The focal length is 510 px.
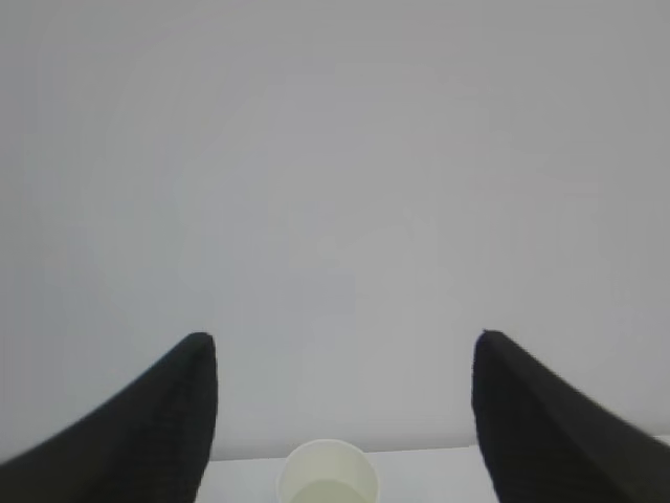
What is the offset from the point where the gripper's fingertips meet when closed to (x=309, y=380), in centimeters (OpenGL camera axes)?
(-3.0, -12.6, -43.6)

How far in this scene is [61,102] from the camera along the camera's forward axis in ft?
1.38

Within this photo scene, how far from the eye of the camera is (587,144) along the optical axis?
46.8 centimetres

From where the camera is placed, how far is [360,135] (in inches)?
17.67

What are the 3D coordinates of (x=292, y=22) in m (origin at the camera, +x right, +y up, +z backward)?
(-0.034, 0.168, -0.412)

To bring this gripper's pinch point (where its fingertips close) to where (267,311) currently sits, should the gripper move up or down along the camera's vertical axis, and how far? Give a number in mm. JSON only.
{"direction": "down", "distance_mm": 46}

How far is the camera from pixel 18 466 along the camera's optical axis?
0.07 meters

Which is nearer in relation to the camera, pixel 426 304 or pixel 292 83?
pixel 292 83

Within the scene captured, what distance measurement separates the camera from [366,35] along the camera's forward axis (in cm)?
41.9

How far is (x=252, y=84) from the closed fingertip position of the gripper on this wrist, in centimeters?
35.0

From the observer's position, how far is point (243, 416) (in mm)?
569

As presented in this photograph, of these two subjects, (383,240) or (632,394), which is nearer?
(383,240)

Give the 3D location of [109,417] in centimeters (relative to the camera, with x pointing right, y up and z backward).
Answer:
(-3.6, -2.9, -8.3)

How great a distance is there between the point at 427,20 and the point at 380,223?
0.584ft

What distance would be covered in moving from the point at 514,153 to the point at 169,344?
380mm

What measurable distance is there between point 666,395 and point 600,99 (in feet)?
1.24

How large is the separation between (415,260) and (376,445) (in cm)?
24.2

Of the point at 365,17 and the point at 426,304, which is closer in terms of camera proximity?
the point at 365,17

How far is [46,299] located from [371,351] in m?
0.32

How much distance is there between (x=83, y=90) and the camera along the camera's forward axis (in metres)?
0.42

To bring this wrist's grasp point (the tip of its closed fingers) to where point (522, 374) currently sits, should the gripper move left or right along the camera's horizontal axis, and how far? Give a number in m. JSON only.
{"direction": "right", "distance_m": 0.032}

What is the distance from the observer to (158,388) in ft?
0.30

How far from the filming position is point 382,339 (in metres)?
0.54

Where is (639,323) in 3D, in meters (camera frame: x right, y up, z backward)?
(0.326, -0.095, -0.558)

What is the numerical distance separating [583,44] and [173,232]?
0.39 m
